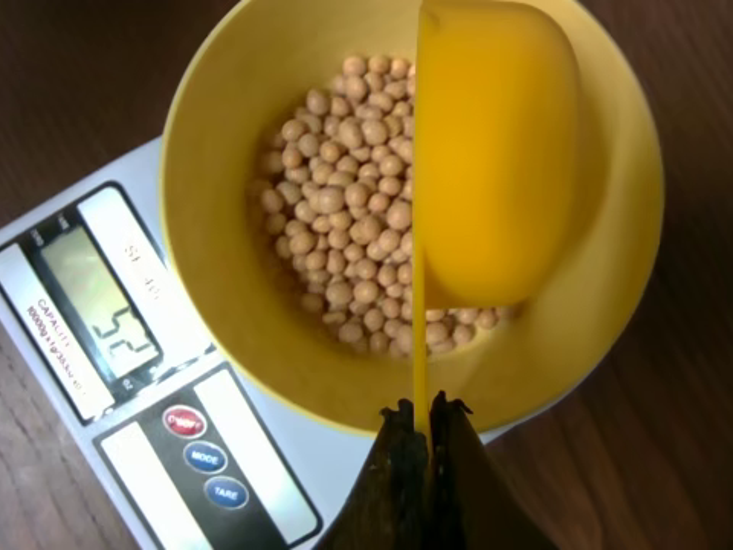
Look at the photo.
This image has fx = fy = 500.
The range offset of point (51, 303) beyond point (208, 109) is 2 in.
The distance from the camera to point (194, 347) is 7 in.
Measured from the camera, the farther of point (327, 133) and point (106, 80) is point (106, 80).
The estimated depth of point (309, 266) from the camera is 6 in.
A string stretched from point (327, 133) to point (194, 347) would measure 3 in.
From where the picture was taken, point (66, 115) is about 8 in away.
